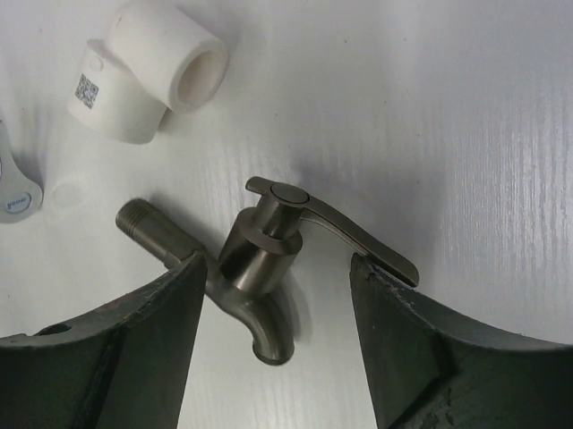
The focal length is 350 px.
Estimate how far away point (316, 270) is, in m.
0.159
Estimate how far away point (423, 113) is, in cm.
12.9
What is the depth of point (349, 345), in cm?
16.1
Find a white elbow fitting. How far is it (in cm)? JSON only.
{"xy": [158, 62], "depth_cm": 12.9}
